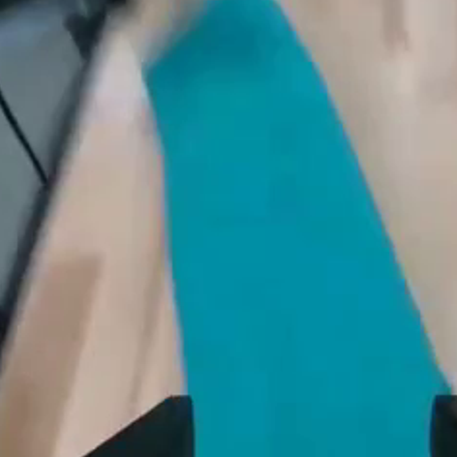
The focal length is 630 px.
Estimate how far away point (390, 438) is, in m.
0.242
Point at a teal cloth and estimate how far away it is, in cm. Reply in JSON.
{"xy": [314, 376], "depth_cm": 26.8}
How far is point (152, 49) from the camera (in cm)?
46.5
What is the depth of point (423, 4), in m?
0.371
